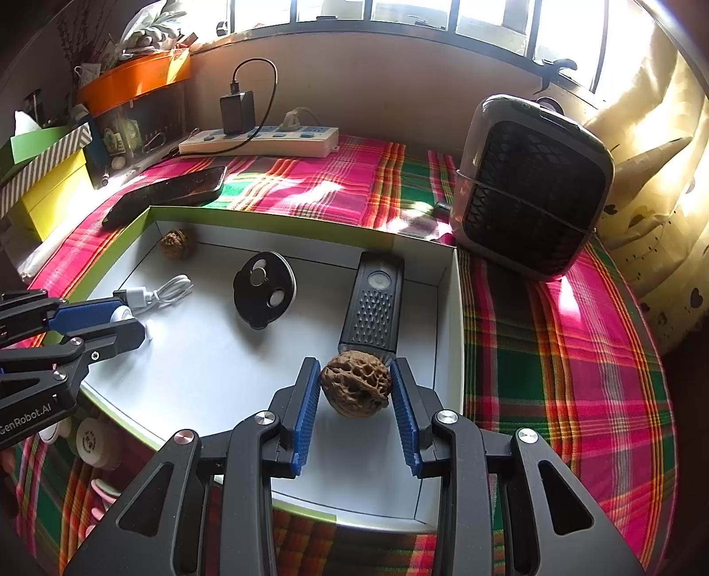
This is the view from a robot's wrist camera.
From the viewpoint of someone facing the lens, which side is the brown wrinkled walnut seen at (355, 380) on when compared to the phone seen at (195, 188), left or right? left
Were the photo printed and hung upside down on a wall, which of the phone or the brown wrinkled walnut would be seen nearer the ceiling? the brown wrinkled walnut
Turn the image a quarter turn anticlockwise: which of the brown wrinkled walnut or the phone is then nearer the left-hand edge? the phone
To start with the leftmost of the two items in the image, which should the arm pick up, the brown wrinkled walnut or the phone? the phone
